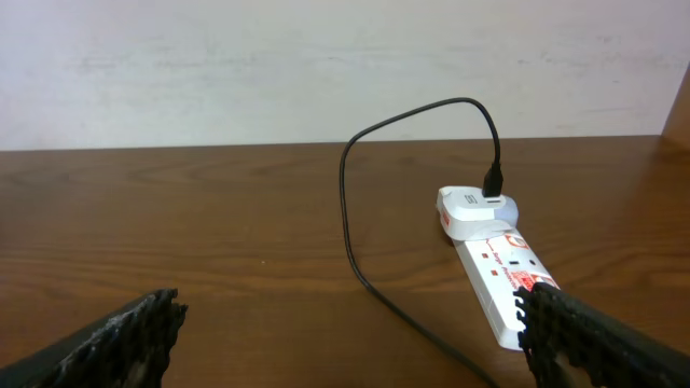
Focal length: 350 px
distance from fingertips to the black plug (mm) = 293
